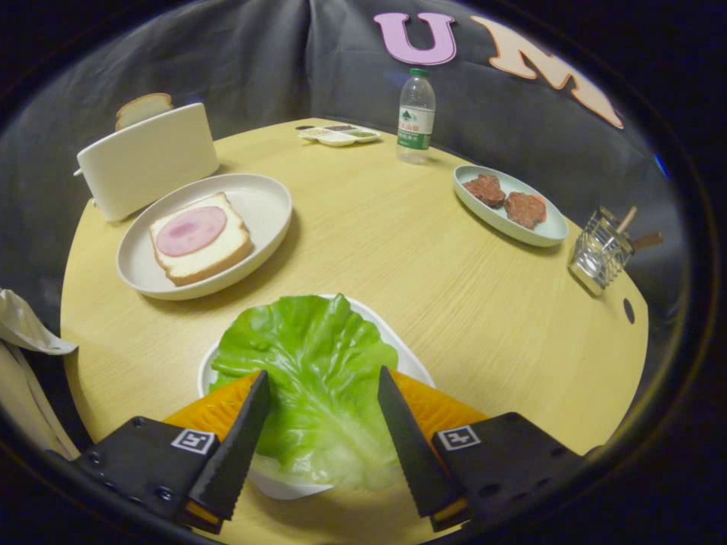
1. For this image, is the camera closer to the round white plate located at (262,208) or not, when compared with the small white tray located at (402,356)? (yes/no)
No
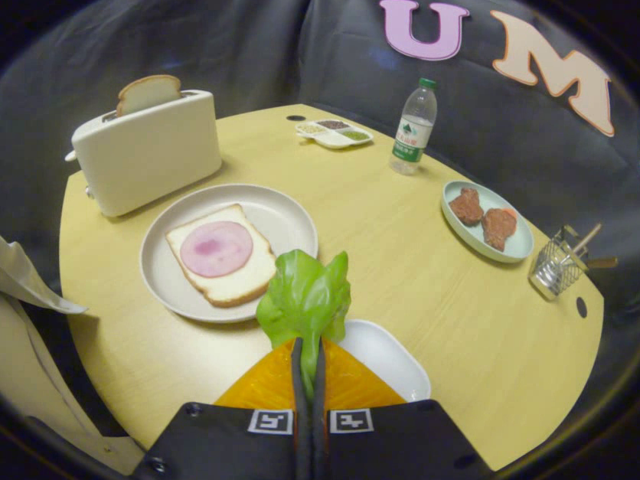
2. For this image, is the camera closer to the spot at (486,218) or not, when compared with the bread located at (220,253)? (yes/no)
No
